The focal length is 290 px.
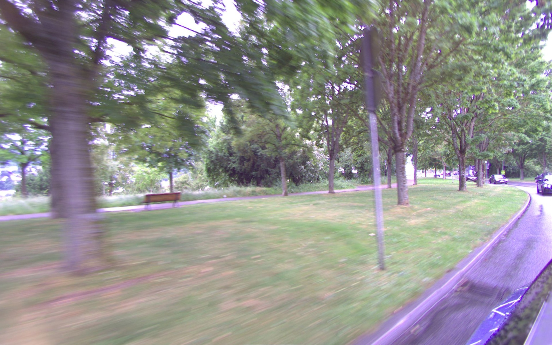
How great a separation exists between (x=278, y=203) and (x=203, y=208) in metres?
3.28

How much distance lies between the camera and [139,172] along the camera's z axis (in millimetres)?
32526

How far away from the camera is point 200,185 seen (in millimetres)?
43654

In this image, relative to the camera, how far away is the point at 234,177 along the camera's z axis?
29.2 meters

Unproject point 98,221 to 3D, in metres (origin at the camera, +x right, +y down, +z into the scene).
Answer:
(-4.87, 1.40, 7.99)

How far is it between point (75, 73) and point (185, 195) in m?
16.6

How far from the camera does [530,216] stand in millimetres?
10018

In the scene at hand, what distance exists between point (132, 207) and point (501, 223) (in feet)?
51.8

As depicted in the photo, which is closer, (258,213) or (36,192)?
(258,213)

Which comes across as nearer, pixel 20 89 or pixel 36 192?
pixel 20 89

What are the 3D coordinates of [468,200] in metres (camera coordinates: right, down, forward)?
(8.98, 1.40, 13.08)

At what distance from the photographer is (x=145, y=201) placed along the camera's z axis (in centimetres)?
1376

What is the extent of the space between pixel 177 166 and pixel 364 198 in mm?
11778

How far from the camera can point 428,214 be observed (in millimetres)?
9055

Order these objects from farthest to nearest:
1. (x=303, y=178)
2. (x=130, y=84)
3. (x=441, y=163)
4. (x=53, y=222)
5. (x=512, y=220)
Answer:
1. (x=441, y=163)
2. (x=303, y=178)
3. (x=512, y=220)
4. (x=53, y=222)
5. (x=130, y=84)

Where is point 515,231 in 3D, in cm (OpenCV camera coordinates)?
(627, 156, 735)

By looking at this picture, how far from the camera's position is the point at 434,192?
55.1 feet

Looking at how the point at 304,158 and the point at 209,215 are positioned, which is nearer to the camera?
the point at 209,215

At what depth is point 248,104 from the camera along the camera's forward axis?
22.1 feet

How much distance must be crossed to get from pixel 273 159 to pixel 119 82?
23.3 m

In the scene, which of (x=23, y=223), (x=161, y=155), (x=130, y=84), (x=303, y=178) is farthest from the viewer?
(x=303, y=178)

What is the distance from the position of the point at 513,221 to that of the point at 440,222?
283 cm

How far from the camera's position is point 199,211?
10.3 m
